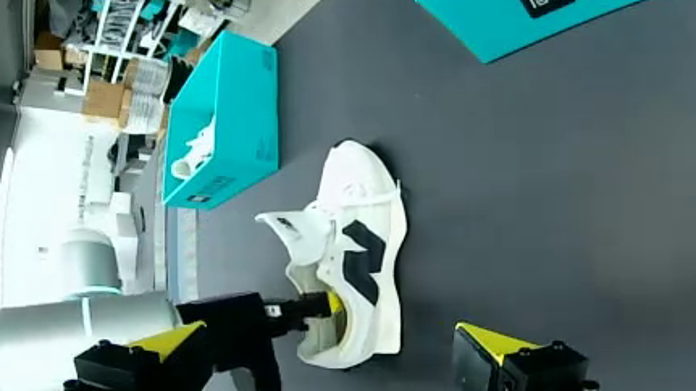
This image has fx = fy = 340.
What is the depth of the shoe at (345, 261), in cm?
42.8
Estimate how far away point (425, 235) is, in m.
0.39
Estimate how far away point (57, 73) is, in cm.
347.2
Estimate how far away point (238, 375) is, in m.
0.30
